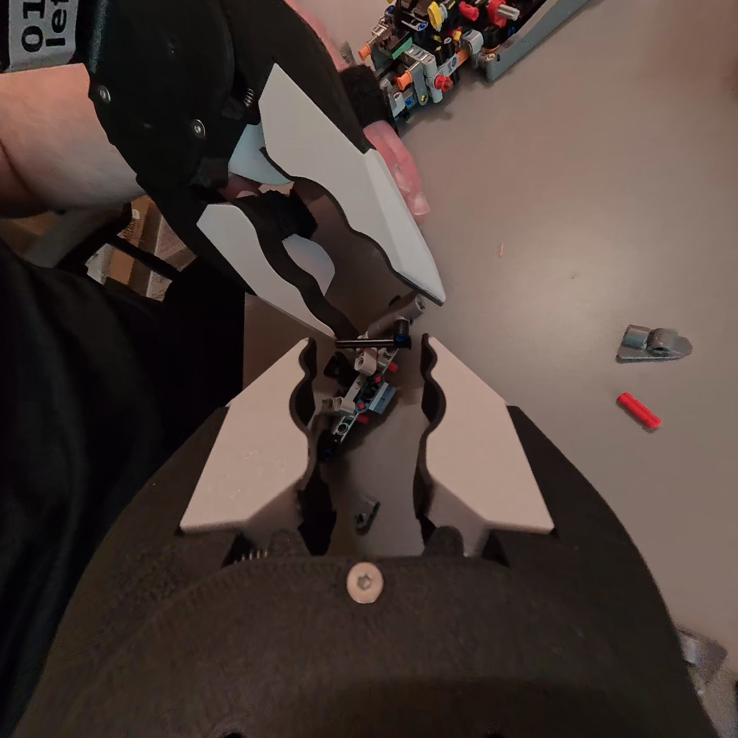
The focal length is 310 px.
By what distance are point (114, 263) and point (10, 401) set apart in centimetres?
224.8

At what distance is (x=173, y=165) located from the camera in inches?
5.09

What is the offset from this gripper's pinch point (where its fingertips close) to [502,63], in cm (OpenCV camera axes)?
(8.7, -18.5, 4.9)

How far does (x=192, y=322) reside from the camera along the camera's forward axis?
0.27 m

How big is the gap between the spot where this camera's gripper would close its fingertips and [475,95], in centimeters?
19.7

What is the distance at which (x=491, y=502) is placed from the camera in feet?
0.22

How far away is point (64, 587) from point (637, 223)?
0.979 ft

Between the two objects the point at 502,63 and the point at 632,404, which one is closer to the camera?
the point at 632,404

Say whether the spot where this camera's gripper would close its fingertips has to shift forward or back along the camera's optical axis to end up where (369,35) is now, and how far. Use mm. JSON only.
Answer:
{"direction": "forward", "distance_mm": 138}

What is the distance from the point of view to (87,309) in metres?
0.19

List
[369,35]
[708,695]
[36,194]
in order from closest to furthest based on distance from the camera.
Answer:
[708,695]
[36,194]
[369,35]

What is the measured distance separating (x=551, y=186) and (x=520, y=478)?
172 millimetres

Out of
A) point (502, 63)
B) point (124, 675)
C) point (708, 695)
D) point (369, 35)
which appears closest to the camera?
point (124, 675)

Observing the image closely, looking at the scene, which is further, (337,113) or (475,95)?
(475,95)

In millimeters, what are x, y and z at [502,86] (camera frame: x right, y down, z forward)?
(89, -187, 205)

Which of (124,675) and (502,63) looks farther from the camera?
(502,63)

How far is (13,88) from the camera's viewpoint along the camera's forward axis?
0.681 feet

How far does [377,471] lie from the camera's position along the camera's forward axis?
0.532ft

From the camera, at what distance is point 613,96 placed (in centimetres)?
17.0

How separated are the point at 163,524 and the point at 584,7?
0.34m

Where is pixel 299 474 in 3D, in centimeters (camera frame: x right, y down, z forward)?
(-1.6, 2.4, 7.1)

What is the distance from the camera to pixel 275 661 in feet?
0.14

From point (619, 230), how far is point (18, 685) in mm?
317

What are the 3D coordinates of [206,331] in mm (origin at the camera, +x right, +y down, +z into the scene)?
(-138, -32, 263)

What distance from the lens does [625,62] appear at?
0.567 ft

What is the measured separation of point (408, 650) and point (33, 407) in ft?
0.63

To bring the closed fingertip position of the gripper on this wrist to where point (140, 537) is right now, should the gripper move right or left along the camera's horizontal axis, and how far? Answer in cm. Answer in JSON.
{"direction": "left", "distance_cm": 4.4}
